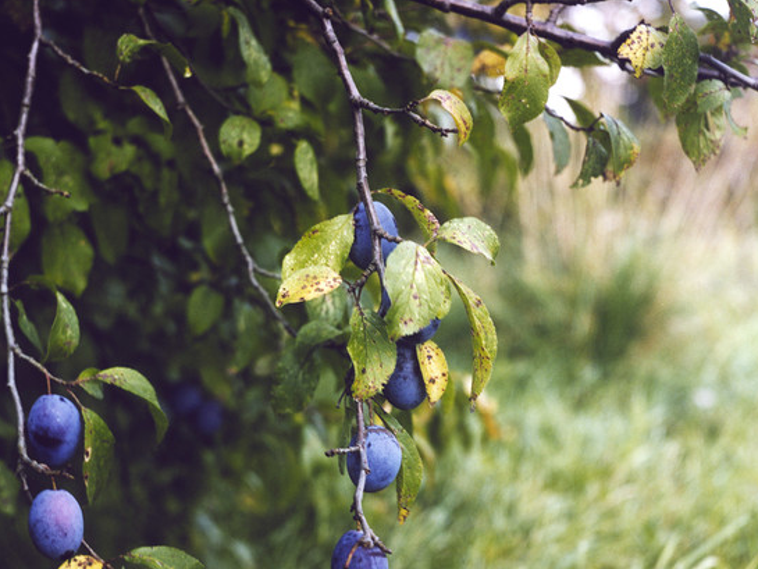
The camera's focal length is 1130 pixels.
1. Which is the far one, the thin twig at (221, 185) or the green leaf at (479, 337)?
The thin twig.
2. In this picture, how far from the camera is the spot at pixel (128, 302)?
It's about 87.7 centimeters away.
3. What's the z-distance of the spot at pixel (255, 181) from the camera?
Looks like 76.8 centimeters.
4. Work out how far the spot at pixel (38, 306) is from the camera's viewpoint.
Estimated at 77.0 centimeters.
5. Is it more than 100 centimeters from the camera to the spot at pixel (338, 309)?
No.
